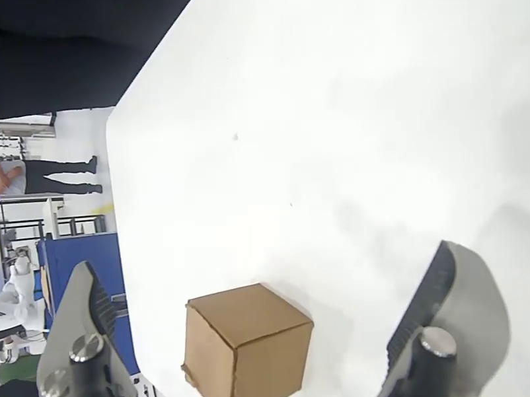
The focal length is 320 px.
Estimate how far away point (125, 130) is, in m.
0.578
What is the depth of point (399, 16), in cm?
18.4
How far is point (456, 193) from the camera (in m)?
0.173
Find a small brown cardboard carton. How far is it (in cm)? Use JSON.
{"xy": [247, 341], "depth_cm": 23.1}
